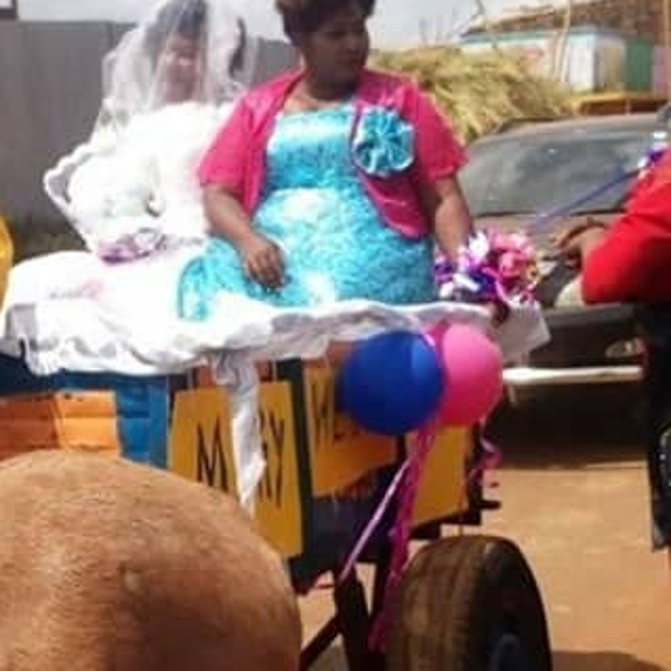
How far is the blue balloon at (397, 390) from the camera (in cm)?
450.0
